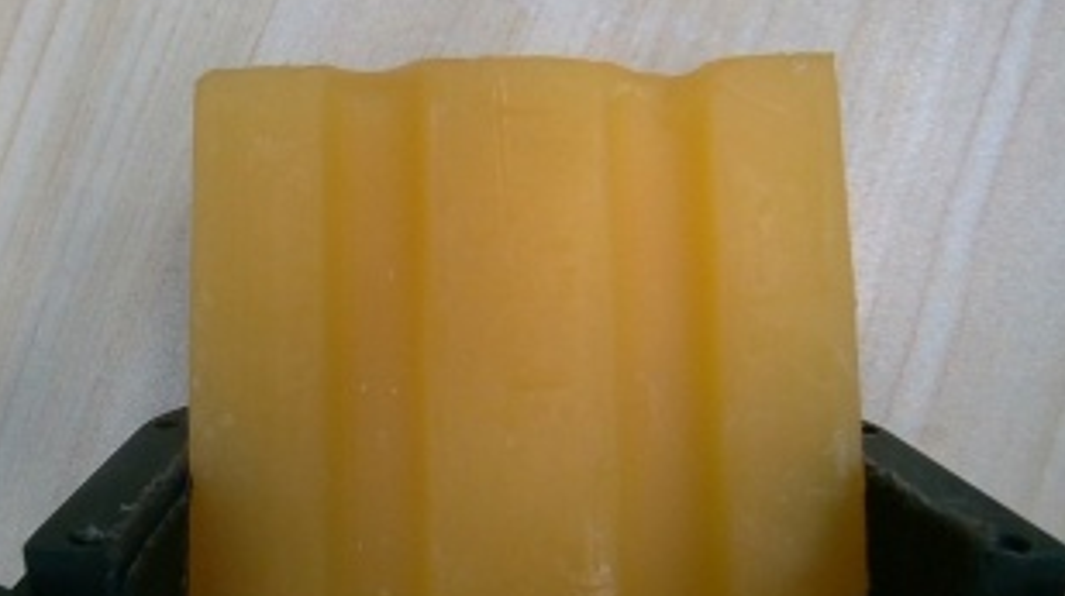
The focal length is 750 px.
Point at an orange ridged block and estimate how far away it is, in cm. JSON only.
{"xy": [525, 549], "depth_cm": 7.1}
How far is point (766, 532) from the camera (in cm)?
7.2
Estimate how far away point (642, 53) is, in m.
0.113
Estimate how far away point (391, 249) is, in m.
0.074
